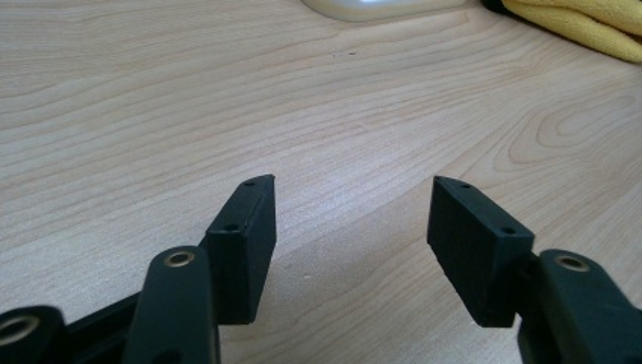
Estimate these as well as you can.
Range to the point at (373, 103)? -> approximately 7.2 inches
the depth at the point at (18, 49)? -> approximately 6.1 inches
What is the depth value of the point at (299, 304)? -> approximately 4.5 inches
the depth at the point at (34, 114)? -> approximately 5.3 inches
What's the depth of the point at (96, 238) in this frame? -> approximately 4.5 inches
